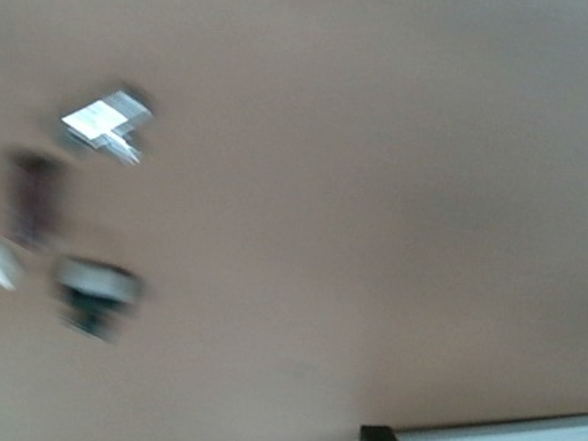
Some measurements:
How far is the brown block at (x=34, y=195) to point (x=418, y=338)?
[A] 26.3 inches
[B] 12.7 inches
B
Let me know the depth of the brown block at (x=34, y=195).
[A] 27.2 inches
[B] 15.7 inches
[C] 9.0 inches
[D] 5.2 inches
B
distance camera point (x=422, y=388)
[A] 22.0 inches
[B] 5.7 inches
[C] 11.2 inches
A
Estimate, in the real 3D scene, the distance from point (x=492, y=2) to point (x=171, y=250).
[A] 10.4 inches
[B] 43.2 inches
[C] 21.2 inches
A
